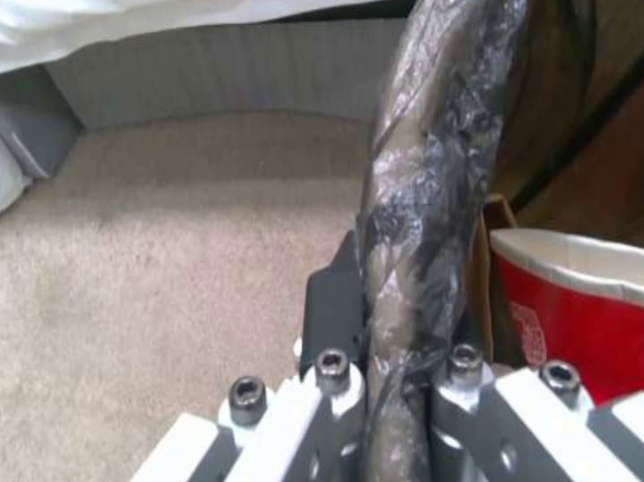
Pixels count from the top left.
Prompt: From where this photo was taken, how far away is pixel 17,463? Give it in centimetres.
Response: Maybe 55.9 centimetres.

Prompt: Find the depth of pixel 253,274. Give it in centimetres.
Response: That's 64.1 centimetres.

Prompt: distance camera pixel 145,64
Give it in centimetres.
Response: Pixel 145,64 sits about 74.2 centimetres away.

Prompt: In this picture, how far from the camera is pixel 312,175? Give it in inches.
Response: About 28.1 inches.

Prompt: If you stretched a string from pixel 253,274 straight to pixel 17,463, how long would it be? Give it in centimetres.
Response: 34.4 centimetres or so.

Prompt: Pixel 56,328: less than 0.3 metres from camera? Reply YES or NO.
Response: NO

